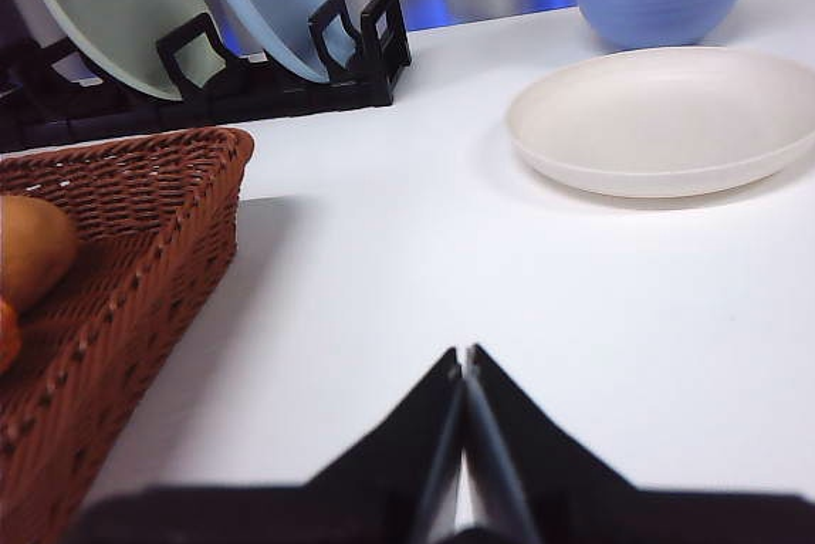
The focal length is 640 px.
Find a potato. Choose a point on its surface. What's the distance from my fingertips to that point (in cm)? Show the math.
Where the fingertips would meet: pixel (465, 363), depth ≈ 13.4 cm
Potato: pixel (29, 249), depth ≈ 32.3 cm
Forward = object depth - fingertip depth = 32.3 - 13.4 = 18.9 cm
Right of the fingertips ≈ -21.9 cm
Down from the fingertips ≈ -2.1 cm
Distance = √(forward² + right² + down²) = √(18.9² + (-21.9)² + (-2.1)²) = 29.0 cm
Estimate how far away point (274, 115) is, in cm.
58.5
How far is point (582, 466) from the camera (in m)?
0.085
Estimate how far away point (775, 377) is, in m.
0.251
